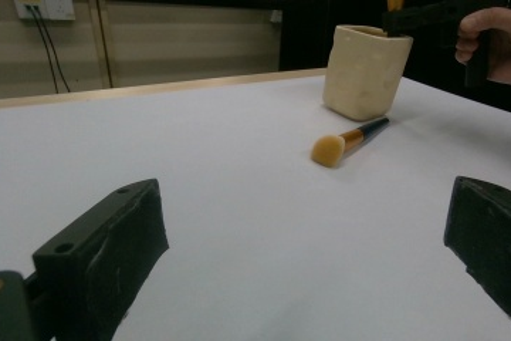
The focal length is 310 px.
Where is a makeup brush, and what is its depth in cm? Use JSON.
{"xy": [332, 145], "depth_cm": 30.3}
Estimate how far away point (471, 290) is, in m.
0.20
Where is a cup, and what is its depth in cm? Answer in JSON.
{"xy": [368, 54], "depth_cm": 37.0}
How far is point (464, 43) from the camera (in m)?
0.37
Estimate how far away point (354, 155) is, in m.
0.34
